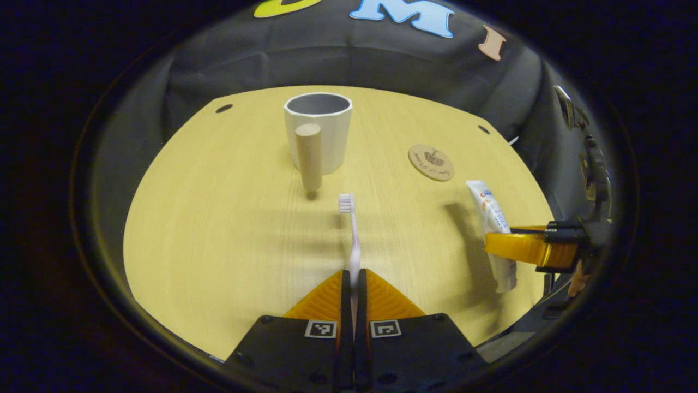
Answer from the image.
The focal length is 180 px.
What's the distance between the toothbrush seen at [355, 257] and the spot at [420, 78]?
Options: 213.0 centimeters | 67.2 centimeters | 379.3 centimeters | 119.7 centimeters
67.2 centimeters
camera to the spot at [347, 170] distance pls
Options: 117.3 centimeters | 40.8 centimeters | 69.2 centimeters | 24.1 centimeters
24.1 centimeters
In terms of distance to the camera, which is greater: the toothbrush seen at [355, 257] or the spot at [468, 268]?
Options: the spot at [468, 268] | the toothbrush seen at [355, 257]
the spot at [468, 268]
